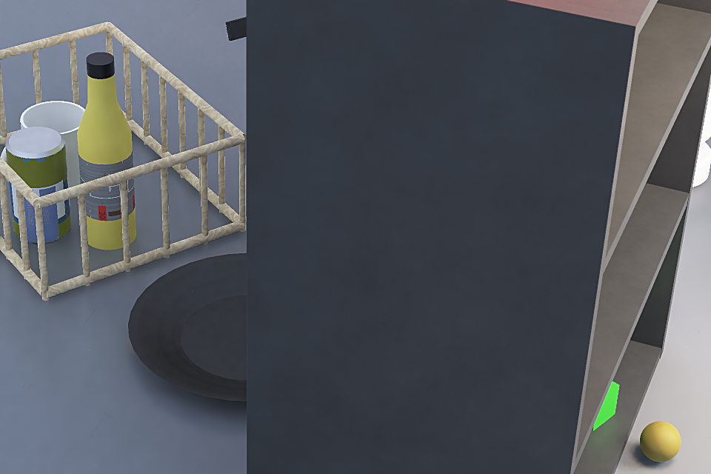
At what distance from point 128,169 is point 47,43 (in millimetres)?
316

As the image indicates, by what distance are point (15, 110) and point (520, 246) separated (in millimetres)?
1107

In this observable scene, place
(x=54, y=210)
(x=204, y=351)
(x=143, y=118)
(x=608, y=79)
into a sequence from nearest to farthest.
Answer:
(x=608, y=79), (x=204, y=351), (x=54, y=210), (x=143, y=118)

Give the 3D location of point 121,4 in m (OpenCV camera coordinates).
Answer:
(-0.340, -0.336, 2.412)

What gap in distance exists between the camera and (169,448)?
1630 millimetres

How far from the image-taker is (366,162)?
1226 mm

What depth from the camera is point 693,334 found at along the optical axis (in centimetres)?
181.2

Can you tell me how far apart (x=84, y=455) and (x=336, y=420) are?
1.156ft

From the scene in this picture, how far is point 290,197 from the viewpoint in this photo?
1.270 m

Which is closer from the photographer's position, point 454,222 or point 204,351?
point 454,222

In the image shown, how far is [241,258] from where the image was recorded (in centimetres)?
186.4

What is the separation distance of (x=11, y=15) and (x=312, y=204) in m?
1.234

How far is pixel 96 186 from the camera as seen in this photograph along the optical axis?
178.1 cm

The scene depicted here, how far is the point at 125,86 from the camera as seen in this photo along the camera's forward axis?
2.091 m

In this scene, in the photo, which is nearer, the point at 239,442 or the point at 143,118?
the point at 239,442

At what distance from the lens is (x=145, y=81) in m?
2.044

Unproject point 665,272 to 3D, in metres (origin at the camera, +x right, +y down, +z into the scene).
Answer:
(0.319, 0.037, 1.716)
